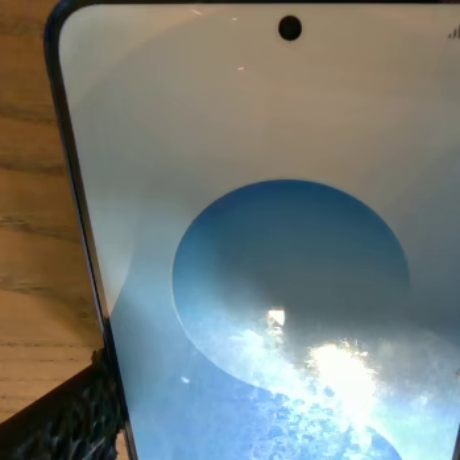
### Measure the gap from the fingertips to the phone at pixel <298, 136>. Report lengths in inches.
2.2

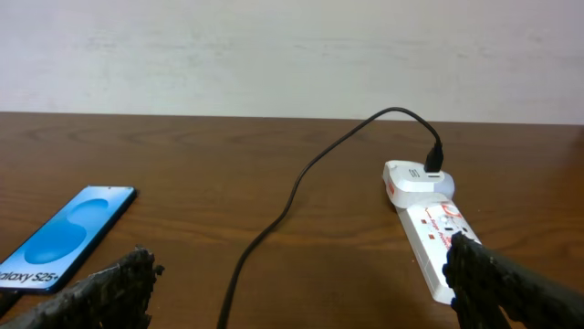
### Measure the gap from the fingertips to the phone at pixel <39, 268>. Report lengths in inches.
12.2

